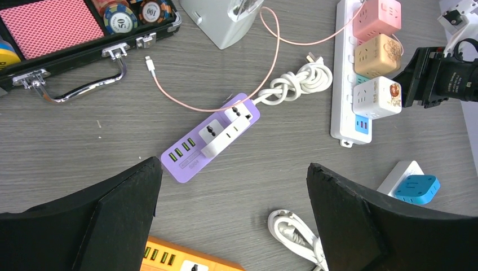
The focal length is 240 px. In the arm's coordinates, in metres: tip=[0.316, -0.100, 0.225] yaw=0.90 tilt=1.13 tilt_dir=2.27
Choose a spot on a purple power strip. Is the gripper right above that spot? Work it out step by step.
Purple power strip: at (183, 158)
Going straight down, the gripper lands at: (182, 178)
Gap right in the picture ≈ -0.001 m
Gap up in the picture ≈ 0.026 m
Picture right, in the arm's axes = (cos(yaw), sin(yaw)) = (cos(0.90), sin(0.90)) = (0.622, 0.783)
Picture up, in the arm's axes = (-sin(yaw), cos(yaw)) = (-0.783, 0.622)
Move = gap right * picture right + gap up * picture up = -0.001 * (0.622, 0.783) + 0.026 * (-0.783, 0.622) = (-0.021, 0.015) m
Target = tip + move = (0.316, -0.100) + (-0.021, 0.015) = (0.295, -0.085) m
Distance to move = sqrt((-0.021)^2 + 0.015^2) = 0.026 m
Lined up (within 0.02 m)? 0.026 >= 0.02, so no
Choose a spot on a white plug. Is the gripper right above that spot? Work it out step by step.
White plug: at (233, 131)
Going straight down, the gripper lands at: (182, 178)
Gap right in the picture ≈ 0.047 m
Gap up in the picture ≈ 0.054 m
Picture right, in the arm's axes = (cos(yaw), sin(yaw)) = (cos(0.90), sin(0.90)) = (0.622, 0.783)
Picture up, in the arm's axes = (-sin(yaw), cos(yaw)) = (-0.783, 0.622)
Move = gap right * picture right + gap up * picture up = 0.047 * (0.622, 0.783) + 0.054 * (-0.783, 0.622) = (-0.013, 0.070) m
Target = tip + move = (0.316, -0.100) + (-0.013, 0.070) = (0.303, -0.030) m
Distance to move = sqrt((-0.013)^2 + 0.070^2) = 0.071 m
Lined up (within 0.02 m)? 0.071 >= 0.02, so no
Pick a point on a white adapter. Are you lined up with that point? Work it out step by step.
White adapter: at (377, 93)
Going straight down, the gripper lands at: (182, 178)
Gap right in the picture ≈ 0.306 m
Gap up in the picture ≈ 0.141 m
Picture right, in the arm's axes = (cos(yaw), sin(yaw)) = (cos(0.90), sin(0.90)) = (0.622, 0.783)
Picture up, in the arm's axes = (-sin(yaw), cos(yaw)) = (-0.783, 0.622)
Move = gap right * picture right + gap up * picture up = 0.306 * (0.622, 0.783) + 0.141 * (-0.783, 0.622) = (0.080, 0.327) m
Target = tip + move = (0.316, -0.100) + (0.080, 0.327) = (0.396, 0.227) m
Distance to move = sqrt(0.080^2 + 0.327^2) = 0.337 m
Lined up (within 0.02 m)? 0.337 >= 0.02, so no
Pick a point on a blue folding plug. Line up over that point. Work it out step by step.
Blue folding plug: at (417, 189)
Going straight down, the gripper lands at: (182, 178)
Gap right in the picture ≈ 0.404 m
Gap up in the picture ≈ -0.017 m
Picture right, in the arm's axes = (cos(yaw), sin(yaw)) = (cos(0.90), sin(0.90)) = (0.622, 0.783)
Picture up, in the arm's axes = (-sin(yaw), cos(yaw)) = (-0.783, 0.622)
Move = gap right * picture right + gap up * picture up = 0.404 * (0.622, 0.783) + (-0.017) * (-0.783, 0.622) = (0.265, 0.306) m
Target = tip + move = (0.316, -0.100) + (0.265, 0.306) = (0.581, 0.206) m
Distance to move = sqrt(0.265^2 + 0.306^2) = 0.405 m
Lined up already (within 0.02 m)? 0.405 >= 0.02, so no
